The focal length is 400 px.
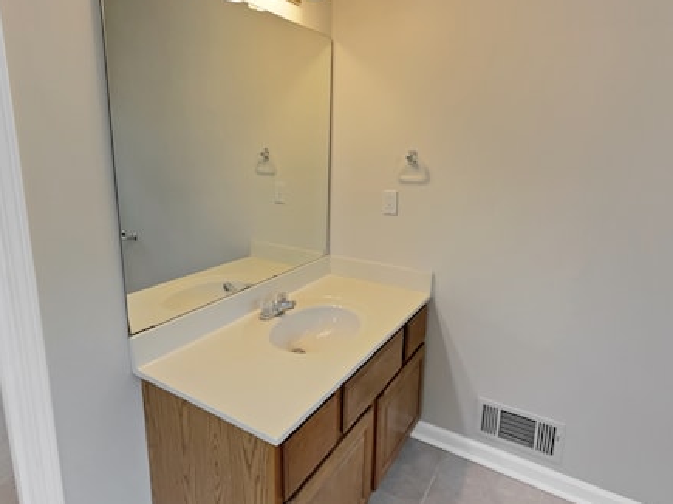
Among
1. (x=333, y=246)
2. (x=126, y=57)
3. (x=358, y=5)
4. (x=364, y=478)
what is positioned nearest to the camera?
(x=126, y=57)

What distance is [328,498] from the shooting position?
4.17 ft

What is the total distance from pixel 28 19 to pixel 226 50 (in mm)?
703

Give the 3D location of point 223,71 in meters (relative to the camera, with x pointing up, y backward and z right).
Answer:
(0.68, -1.45, -0.43)

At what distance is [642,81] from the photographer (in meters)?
1.38

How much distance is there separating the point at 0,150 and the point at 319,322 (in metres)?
1.27

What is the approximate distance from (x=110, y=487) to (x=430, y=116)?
1.76m

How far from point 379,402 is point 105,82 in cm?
136

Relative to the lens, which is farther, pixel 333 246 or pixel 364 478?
pixel 333 246

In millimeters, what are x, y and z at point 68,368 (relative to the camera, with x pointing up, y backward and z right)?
(-304, -1024, -706)

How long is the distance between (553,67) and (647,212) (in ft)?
1.98

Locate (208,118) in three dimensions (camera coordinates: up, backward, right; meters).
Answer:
(0.50, -1.43, -0.48)

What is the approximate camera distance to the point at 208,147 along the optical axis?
146cm

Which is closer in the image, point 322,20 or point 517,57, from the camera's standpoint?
point 517,57

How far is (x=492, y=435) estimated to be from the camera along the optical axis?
6.32 feet

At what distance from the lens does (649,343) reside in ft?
5.13

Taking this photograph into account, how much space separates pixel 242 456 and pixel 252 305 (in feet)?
2.13

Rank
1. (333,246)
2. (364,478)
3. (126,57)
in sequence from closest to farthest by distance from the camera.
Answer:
(126,57)
(364,478)
(333,246)

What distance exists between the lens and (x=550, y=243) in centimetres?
164

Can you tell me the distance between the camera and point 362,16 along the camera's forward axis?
5.83 ft

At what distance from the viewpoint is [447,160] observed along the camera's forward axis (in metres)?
1.74

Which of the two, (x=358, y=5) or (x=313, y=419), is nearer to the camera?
(x=313, y=419)

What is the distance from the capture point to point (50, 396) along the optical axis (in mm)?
990
